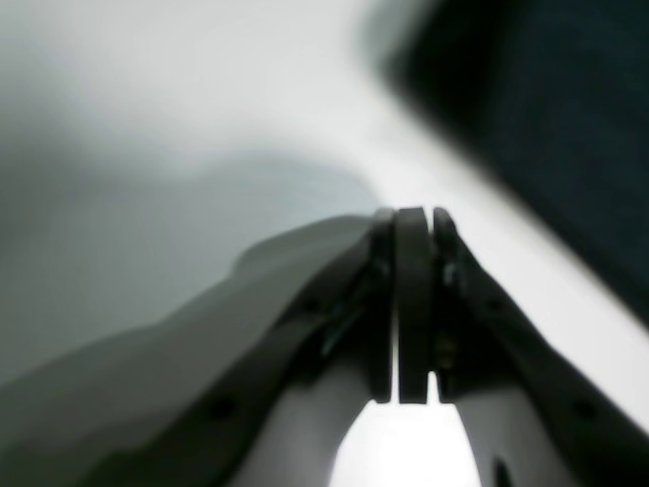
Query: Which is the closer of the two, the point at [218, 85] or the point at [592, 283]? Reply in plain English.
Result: Of the point at [218, 85] and the point at [592, 283], nearest the camera position is the point at [218, 85].
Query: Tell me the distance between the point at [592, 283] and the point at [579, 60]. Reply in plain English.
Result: The point at [579, 60] lies at a distance from the point at [592, 283] of about 82 mm.
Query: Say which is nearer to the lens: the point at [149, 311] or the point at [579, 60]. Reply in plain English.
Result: When the point at [149, 311] and the point at [579, 60] are compared by distance to the camera, the closer is the point at [149, 311].
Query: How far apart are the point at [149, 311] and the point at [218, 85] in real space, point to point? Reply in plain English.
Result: The distance separating the point at [149, 311] and the point at [218, 85] is roughly 53 mm.
